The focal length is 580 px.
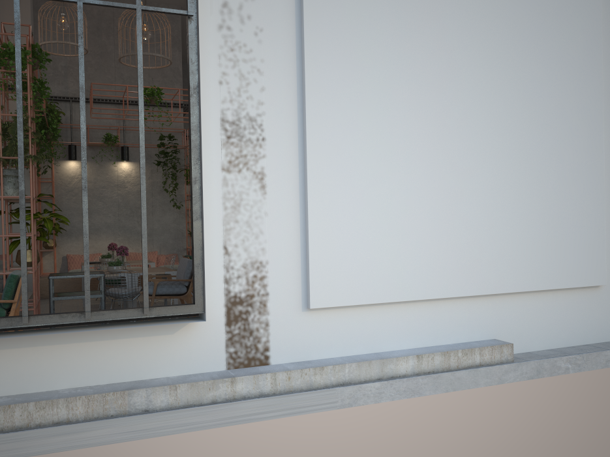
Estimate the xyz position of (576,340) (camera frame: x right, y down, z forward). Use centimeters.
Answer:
(327, 135, 695)

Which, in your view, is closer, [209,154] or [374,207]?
[209,154]

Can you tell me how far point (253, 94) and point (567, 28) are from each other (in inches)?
156

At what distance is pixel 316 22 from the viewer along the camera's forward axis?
18.5 ft

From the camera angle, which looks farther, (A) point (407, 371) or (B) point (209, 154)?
(A) point (407, 371)

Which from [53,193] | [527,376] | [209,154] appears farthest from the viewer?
[53,193]

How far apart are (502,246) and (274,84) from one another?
10.1 ft

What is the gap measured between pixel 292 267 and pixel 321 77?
6.16 feet

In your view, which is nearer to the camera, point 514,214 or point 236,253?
point 236,253

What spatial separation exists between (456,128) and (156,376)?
3.95m

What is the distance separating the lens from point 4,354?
4.69 metres

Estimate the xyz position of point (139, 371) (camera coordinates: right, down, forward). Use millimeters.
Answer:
(-1448, 1259, 5080)

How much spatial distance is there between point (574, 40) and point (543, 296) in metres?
3.05

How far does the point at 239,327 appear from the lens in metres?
5.41

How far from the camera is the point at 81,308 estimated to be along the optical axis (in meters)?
11.3

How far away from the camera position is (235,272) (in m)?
5.40

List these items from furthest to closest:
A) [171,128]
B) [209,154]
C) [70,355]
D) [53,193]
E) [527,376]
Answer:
1. [171,128]
2. [53,193]
3. [527,376]
4. [209,154]
5. [70,355]

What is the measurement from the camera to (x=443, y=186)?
6162 mm

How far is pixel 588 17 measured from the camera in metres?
6.94

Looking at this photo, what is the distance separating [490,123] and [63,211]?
36.1ft

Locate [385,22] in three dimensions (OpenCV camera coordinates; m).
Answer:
(0.82, -2.10, 5.91)

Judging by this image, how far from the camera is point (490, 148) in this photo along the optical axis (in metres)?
6.39

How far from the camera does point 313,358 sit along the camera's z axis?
5686mm
